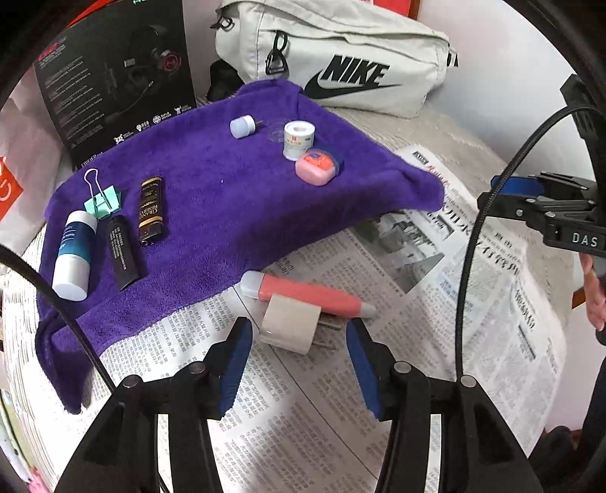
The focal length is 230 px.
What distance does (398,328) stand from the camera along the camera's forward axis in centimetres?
14.3

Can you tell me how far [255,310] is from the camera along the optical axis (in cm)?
14.6

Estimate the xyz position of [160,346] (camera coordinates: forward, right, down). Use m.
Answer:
(0.129, -0.093, 0.056)

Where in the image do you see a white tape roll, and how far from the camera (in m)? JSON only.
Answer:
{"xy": [299, 140], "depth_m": 0.190}

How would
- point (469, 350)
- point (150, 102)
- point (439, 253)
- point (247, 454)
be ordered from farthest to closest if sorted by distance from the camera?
point (150, 102) > point (439, 253) > point (469, 350) > point (247, 454)

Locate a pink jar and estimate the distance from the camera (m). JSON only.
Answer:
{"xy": [317, 170], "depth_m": 0.180}

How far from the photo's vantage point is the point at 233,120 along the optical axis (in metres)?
0.23

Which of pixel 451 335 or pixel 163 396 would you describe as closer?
pixel 163 396

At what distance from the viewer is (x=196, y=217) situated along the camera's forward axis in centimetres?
17.3

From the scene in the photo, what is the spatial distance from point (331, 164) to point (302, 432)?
19.9cm

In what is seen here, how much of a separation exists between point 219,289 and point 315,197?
86mm

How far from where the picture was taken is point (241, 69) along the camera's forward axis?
246mm

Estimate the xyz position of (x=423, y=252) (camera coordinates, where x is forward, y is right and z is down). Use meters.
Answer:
(0.174, 0.104, -0.009)

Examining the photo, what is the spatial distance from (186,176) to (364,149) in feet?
0.56

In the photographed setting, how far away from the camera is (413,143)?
244 mm

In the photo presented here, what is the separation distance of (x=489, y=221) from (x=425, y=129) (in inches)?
7.62

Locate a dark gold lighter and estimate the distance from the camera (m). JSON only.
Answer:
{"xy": [151, 210], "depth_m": 0.163}

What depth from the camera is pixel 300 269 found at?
162mm

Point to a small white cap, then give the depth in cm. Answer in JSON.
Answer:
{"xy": [242, 126], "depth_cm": 21.4}

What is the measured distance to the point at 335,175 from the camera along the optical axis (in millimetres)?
193

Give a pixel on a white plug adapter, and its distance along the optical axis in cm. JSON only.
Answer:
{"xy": [291, 324], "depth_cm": 11.9}

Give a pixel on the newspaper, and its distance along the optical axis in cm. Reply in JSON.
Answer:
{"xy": [435, 303], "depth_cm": 15.2}

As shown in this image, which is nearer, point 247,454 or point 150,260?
point 247,454
